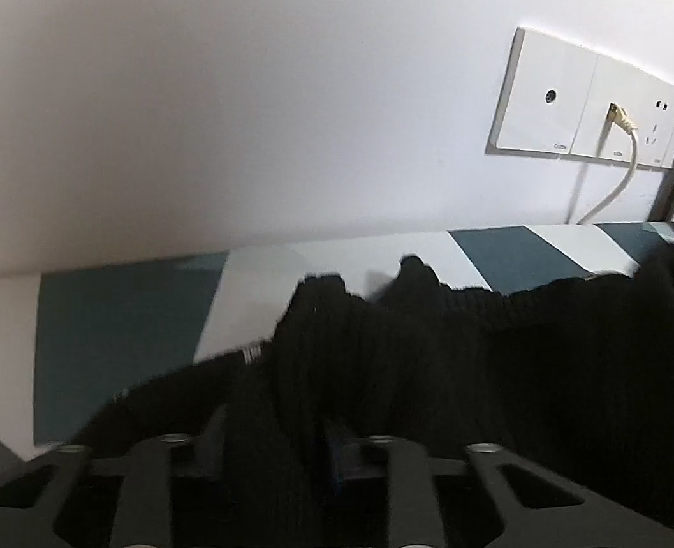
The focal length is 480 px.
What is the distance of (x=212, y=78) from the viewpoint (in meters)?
0.226

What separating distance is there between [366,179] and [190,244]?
4.66 inches

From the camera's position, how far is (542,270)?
0.327 metres

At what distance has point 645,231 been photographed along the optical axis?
1.400ft

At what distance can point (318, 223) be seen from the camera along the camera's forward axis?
0.309m

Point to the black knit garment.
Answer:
(435, 356)

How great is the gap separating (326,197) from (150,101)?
12.5 centimetres

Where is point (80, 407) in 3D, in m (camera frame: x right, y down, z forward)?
(-0.112, 0.058, 0.180)

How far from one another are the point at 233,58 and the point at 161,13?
0.147 feet

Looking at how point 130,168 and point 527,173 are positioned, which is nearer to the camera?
point 130,168

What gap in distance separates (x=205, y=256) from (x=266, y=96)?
0.329 ft

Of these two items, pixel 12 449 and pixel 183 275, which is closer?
pixel 12 449

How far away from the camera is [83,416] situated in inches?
6.99

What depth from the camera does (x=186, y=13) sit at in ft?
0.656

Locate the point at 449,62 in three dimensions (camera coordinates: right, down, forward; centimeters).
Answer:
(7.3, -13.1, 27.0)

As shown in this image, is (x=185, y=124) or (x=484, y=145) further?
(x=484, y=145)

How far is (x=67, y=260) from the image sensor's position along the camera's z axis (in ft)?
0.822

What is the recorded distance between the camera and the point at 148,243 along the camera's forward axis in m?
0.268
